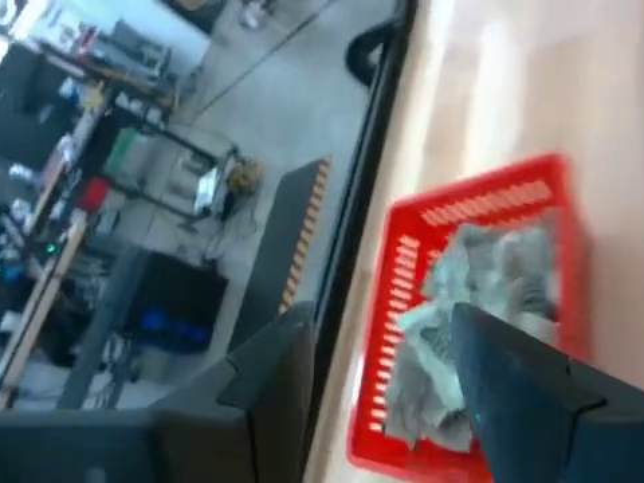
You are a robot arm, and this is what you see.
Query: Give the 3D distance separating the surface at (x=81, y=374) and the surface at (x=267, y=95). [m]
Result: 2.294 m
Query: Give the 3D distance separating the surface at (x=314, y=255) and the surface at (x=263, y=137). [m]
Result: 1.348 m
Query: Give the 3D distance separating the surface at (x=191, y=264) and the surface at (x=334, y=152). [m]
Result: 1.041 m
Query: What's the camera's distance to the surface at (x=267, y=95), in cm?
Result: 341.4 cm
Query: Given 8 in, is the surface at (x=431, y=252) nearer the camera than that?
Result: No
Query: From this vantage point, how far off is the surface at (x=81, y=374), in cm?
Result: 246.8 cm
